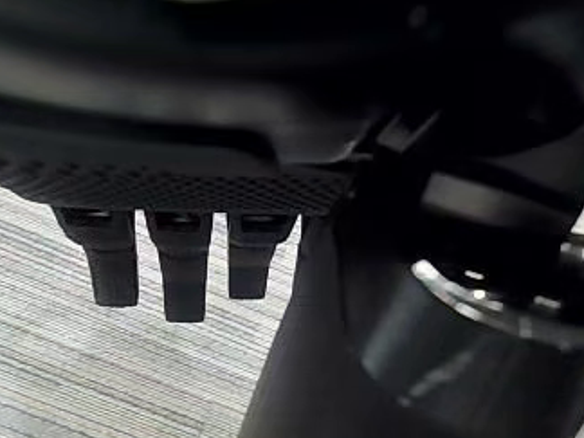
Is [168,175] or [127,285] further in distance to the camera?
[127,285]

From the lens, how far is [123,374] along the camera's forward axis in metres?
0.539

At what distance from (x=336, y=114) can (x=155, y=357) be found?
534 mm

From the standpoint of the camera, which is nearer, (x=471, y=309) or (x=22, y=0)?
(x=22, y=0)

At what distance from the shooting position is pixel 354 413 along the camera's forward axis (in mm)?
86

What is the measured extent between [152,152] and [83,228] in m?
0.053

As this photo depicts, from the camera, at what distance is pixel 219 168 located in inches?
3.09

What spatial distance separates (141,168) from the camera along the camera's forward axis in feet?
0.254

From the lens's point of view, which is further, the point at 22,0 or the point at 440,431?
the point at 440,431

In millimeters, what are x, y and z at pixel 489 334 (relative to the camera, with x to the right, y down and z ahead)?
(27, 16, 76)

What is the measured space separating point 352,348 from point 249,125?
3.9 centimetres

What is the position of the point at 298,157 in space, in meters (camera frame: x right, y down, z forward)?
(0.001, -0.008, 0.077)

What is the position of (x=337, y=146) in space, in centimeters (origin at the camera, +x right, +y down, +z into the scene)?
(0.6, -0.9, 7.5)

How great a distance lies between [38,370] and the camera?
1.692 feet

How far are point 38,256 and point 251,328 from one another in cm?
24.3

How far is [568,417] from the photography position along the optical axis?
80 millimetres

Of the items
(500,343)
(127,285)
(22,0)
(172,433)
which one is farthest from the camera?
(172,433)

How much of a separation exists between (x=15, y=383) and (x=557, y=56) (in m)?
0.563

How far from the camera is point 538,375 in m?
0.077

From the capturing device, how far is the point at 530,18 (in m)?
0.060

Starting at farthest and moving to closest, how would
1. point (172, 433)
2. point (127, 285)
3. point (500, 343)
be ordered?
point (172, 433)
point (127, 285)
point (500, 343)

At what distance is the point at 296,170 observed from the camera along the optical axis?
0.270 feet
